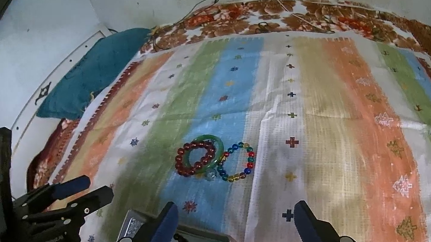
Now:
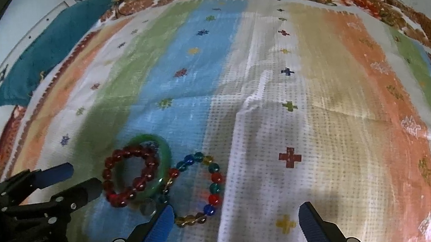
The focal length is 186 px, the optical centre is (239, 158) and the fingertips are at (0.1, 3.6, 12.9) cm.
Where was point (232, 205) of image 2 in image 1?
[260, 168]
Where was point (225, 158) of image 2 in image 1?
[256, 144]
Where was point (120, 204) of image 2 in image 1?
[189, 174]
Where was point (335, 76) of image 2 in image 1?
[324, 93]
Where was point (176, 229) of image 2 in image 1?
[227, 183]
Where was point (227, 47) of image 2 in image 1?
[252, 80]
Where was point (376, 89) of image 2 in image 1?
[355, 98]
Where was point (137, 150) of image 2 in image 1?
[201, 143]
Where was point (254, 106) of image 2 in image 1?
[271, 116]
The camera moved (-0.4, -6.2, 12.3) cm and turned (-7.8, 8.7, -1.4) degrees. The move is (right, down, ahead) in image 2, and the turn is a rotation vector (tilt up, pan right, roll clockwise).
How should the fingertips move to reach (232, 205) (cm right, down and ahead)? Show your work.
Same point in image 1: (260, 168)
Lens distortion: small
Without the rotation = (260, 168) rotated by (7.8, -8.7, 1.4) degrees = (232, 143)
Shift in y = 143 - 205 = -62 px
Pixels from centre = 143 - 158 = -15 px
Depth = (focal length * move down - pixels from centre * move ahead) / shift = (186 * (-6.2) - (-15) * 12.3) / (-62) = (-1153.2 - (-184.5)) / (-62) = -968.7 / (-62) = 15.6 cm
Right of the camera = (x - centre x) * depth / focal length = (232 - 239) * 15.6 / 186 = -0.6 cm
Down from the camera = (y - centre y) * depth / focal length = (205 - 158) * 15.6 / 186 = 3.9 cm
Offset = (right, down, depth) - fingertips = (-0.6, 3.9, 15.6) - (0.1, 3.6, 12.9) = (-0.7, 0.3, 2.7) cm
Between the fingers? no
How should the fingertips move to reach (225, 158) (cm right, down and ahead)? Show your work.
Same point in image 1: (256, 144)
Lens distortion: small
Without the rotation = (256, 144) rotated by (7.8, -8.7, 1.4) degrees = (228, 118)
Shift in y = 118 - 158 = -40 px
Pixels from centre = 118 - 158 = -40 px
Depth = (focal length * move down - pixels from centre * move ahead) / shift = (186 * (-6.2) - (-40) * 12.3) / (-40) = (-1153.2 - (-492)) / (-40) = -661.2 / (-40) = 16.5 cm
Right of the camera = (x - centre x) * depth / focal length = (225 - 239) * 16.5 / 186 = -1.2 cm
Down from the camera = (y - centre y) * depth / focal length = (158 - 158) * 16.5 / 186 = 0.0 cm
Offset = (right, down, depth) - fingertips = (-1.2, 0.0, 16.5) - (0.1, 3.6, 12.9) = (-1.3, -3.6, 3.6) cm
Between the fingers? no
